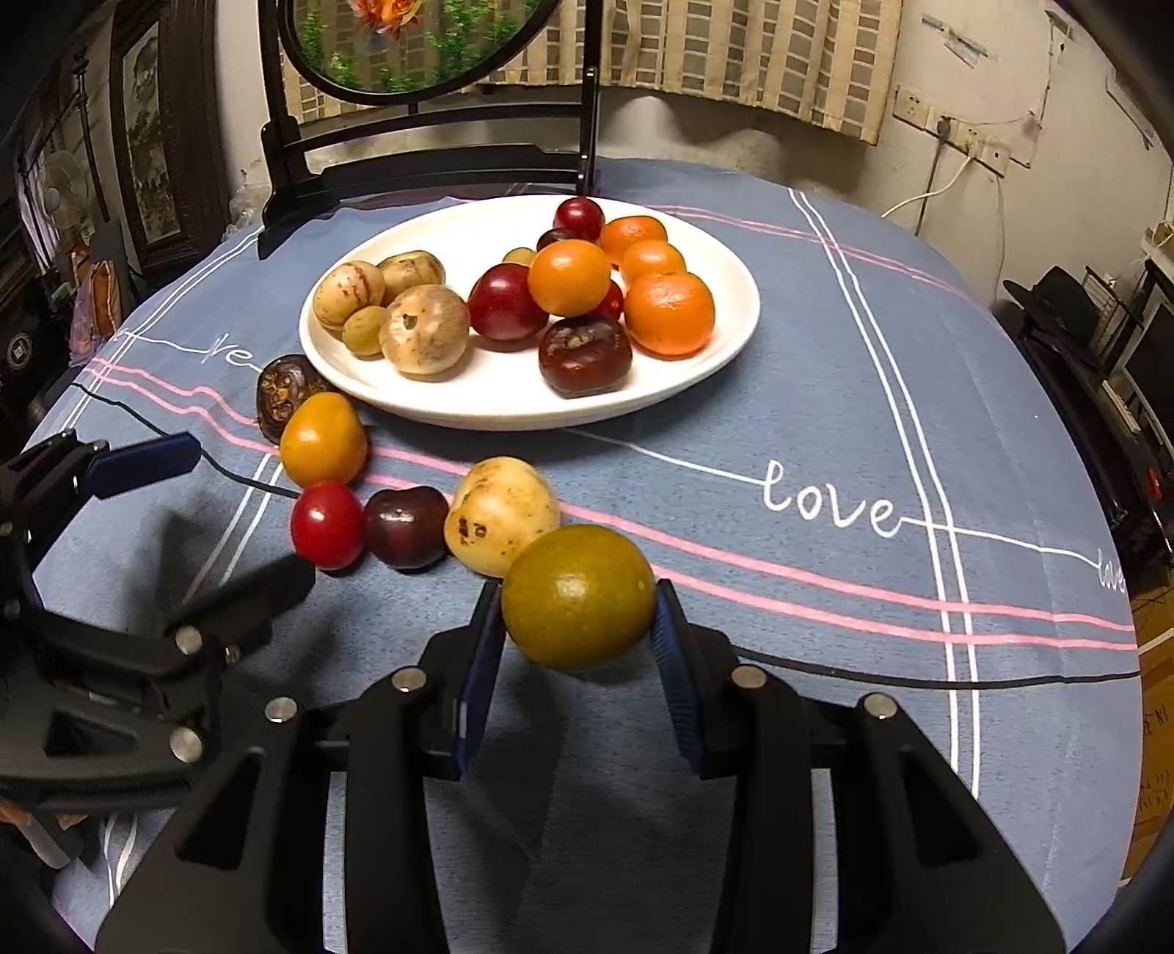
Set the gripper width for the greenish-yellow fruit at (578, 596): how wide is it in centimetres? A rough figure will do. Say it as you would aloud. Four centimetres.
How distant is the blue tablecloth at (844, 411) from the greenish-yellow fruit at (578, 596) in centimetres? A rough figure will do. Say it as you would aloud. Eighteen centimetres.
Tell me how far into the scene the greenish-yellow fruit at (578, 596) sits, measured from the camera. Use centimetres. A rough figure will do. Say it as you would aloud. Ten centimetres.
